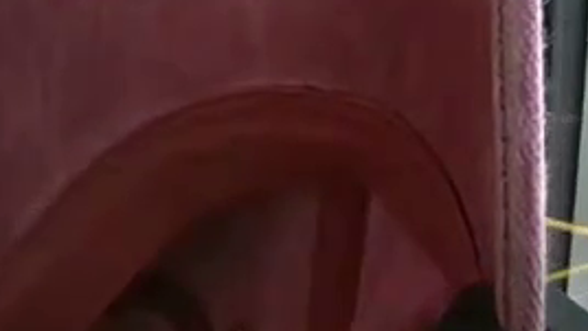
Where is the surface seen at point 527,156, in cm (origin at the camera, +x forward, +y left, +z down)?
(9.1, -3.1, -0.1)

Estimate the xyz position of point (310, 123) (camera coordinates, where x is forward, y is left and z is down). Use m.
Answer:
(0.149, -0.004, -0.008)

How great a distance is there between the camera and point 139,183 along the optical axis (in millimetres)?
157

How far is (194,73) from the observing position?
163mm

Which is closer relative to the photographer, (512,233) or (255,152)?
(512,233)

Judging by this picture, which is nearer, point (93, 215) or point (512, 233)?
point (512, 233)

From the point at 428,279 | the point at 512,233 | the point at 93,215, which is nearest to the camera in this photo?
the point at 512,233

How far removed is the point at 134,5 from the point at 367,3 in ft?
0.17

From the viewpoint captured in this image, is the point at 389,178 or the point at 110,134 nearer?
the point at 389,178

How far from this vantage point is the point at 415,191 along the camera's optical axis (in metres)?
0.14

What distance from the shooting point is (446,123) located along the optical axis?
13.5cm

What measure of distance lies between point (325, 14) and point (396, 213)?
4.4 cm

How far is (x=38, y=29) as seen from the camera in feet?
0.54

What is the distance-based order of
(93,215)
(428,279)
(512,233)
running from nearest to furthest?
(512,233) < (428,279) < (93,215)

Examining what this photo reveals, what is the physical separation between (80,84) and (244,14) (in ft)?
0.13

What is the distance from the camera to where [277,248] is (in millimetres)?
153

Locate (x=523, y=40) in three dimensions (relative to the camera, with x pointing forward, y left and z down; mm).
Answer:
(92, -31, -17)

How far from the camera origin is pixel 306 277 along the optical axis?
151 mm

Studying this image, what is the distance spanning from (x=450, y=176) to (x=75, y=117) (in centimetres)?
8.4

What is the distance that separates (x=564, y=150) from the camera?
385.7cm

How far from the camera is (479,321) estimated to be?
8.7cm
